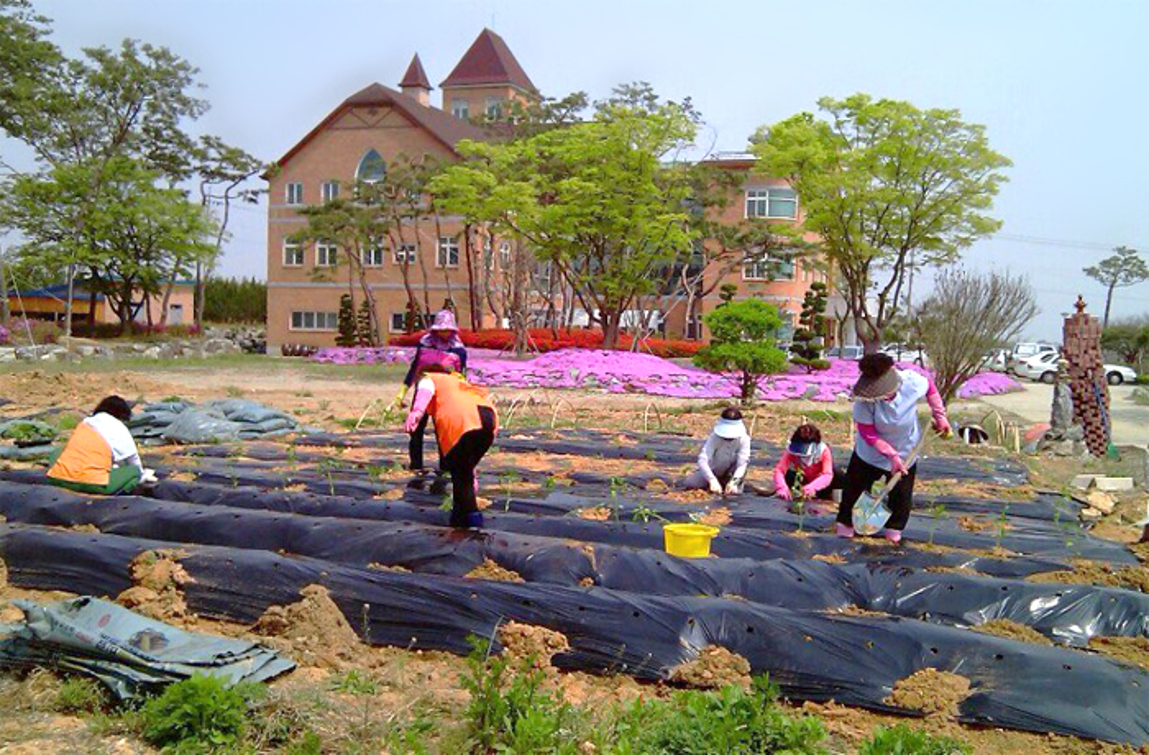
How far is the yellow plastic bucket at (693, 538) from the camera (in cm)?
494.5
